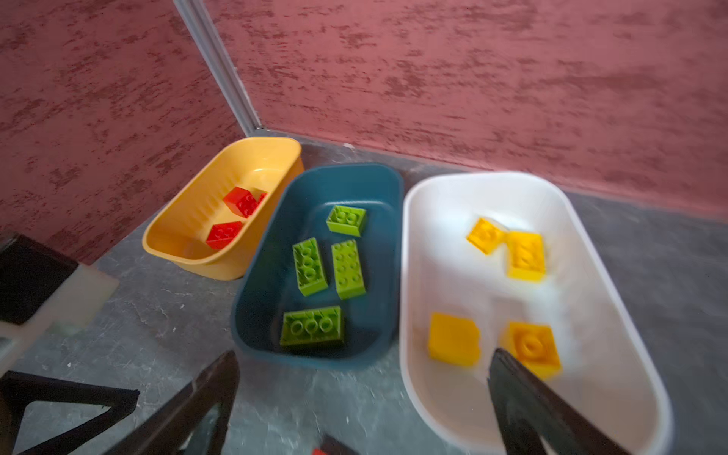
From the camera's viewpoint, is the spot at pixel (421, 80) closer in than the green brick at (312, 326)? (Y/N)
N
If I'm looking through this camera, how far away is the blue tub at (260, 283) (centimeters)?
29 centimeters
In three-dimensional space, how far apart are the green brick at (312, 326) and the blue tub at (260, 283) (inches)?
3 inches
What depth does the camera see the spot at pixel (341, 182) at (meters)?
0.38 meters
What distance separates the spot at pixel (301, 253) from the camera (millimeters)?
344 millimeters
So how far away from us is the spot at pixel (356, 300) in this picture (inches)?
12 inches
